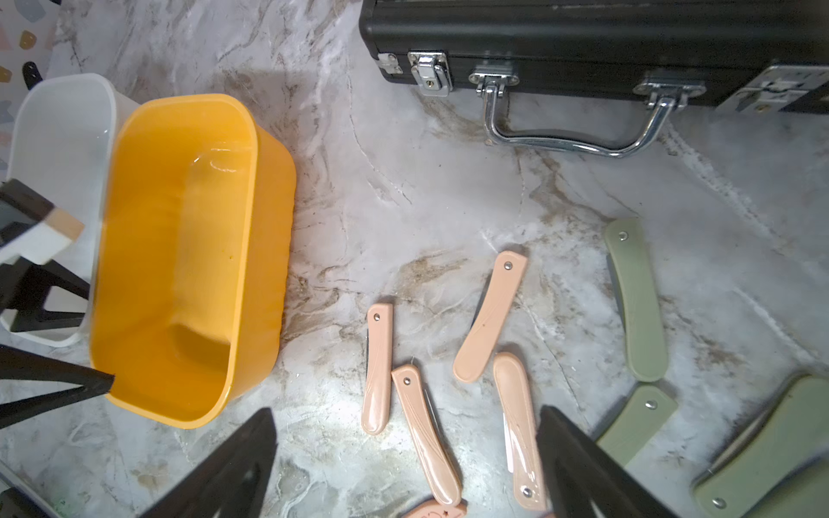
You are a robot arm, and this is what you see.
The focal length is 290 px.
How far is the black briefcase at (x=735, y=56) displaced sideways from the gripper fingers? [mm] Digits only. Positive means right. 163
Is the gripper going to be short of the black briefcase at (x=735, y=56) even after moving 50 millimeters in the direction it points? yes
